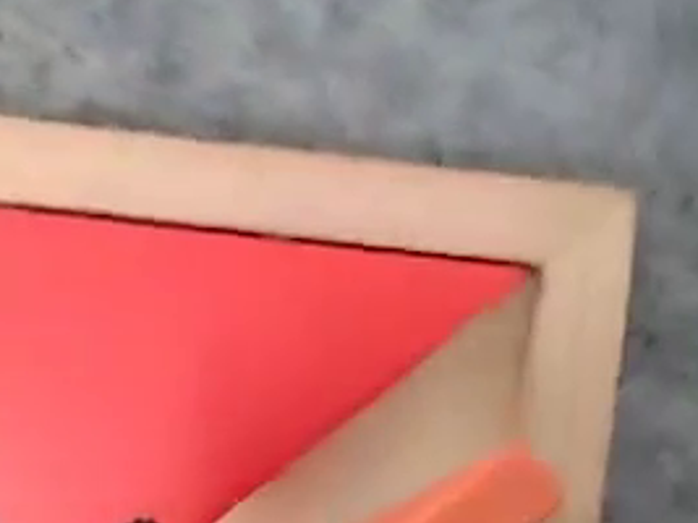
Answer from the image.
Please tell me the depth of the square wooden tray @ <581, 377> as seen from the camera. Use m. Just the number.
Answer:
0.148
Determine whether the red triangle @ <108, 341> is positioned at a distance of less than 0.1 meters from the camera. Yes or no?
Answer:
No
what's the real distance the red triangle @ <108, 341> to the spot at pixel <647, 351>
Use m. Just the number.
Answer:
0.068
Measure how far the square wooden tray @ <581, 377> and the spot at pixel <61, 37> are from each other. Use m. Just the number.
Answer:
0.079
